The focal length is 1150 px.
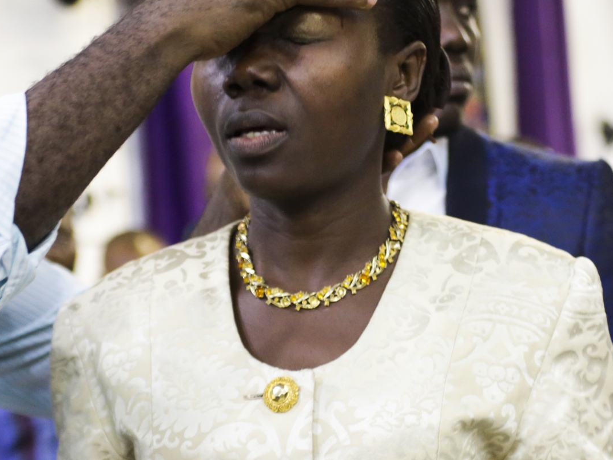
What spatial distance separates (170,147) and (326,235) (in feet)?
12.7

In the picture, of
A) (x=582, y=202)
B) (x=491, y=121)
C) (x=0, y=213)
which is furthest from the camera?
(x=491, y=121)

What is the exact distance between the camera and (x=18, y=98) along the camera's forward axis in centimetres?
131

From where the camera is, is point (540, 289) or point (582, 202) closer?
point (540, 289)

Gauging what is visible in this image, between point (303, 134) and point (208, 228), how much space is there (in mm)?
539

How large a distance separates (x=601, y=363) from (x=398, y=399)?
0.23 m

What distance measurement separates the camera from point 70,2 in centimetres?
492

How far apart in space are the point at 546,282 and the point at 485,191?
0.59 meters

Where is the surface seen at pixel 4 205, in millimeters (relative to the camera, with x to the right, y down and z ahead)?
(-324, -26, 1248)

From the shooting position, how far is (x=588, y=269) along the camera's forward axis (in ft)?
4.24

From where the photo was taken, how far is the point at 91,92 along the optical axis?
1289 millimetres

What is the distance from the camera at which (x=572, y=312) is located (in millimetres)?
1240

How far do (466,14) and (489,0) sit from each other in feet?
17.6

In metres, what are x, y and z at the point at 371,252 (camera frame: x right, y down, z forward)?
(0.08, 0.03, 1.36)

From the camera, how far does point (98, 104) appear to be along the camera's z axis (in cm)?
128

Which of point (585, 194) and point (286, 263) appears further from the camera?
point (585, 194)

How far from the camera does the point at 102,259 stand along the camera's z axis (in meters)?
4.63

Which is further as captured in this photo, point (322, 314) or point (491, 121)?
point (491, 121)

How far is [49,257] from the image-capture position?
10.7 ft

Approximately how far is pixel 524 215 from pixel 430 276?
534mm

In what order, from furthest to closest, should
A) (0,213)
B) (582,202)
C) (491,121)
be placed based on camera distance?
(491,121) → (582,202) → (0,213)

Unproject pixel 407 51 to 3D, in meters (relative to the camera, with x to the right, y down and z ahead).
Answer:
(0.12, -0.21, 1.37)

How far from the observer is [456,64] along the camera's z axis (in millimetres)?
2031
